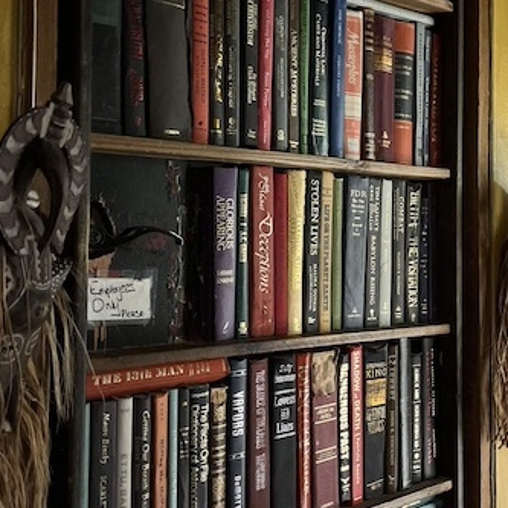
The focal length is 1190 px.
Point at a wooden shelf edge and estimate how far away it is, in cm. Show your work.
Position in the image: (252, 347)
Endpoints: (90, 359), (447, 328)
Size in pixels = √((447 − 90)² + (359 − 328)²) = 358 px
True size ≈ 47.6 cm
Depth = focal length × true size / size in pixels = 1190 × 47.6 / 358 = 158.2 cm
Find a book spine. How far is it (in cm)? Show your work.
Position in the image: (225, 250)
Endpoints: (223, 339), (226, 168)
Size in pixels = √((226 − 223)² + (339 − 168)²) = 171 px
True size ≈ 23.7 cm
Depth = focal length × true size / size in pixels = 1190 × 23.7 / 171 = 164.9 cm
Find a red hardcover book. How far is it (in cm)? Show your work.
Position in the image: (263, 254)
Endpoints: (261, 167), (263, 336)
Size in pixels = √((263 − 261)² + (336 − 167)²) = 169 px
True size ≈ 24.1 cm
Depth = focal length × true size / size in pixels = 1190 × 24.1 / 169 = 169.7 cm
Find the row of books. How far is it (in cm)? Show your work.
Position in the image: (308, 252)
Endpoints: (192, 255), (430, 249)
Size in pixels = √((430 − 192)² + (255 − 249)²) = 238 px
True size ≈ 35.1 cm
Depth = focal length × true size / size in pixels = 1190 × 35.1 / 238 = 175.5 cm
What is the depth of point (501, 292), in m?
1.991
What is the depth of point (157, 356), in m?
1.559
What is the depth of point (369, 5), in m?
1.857
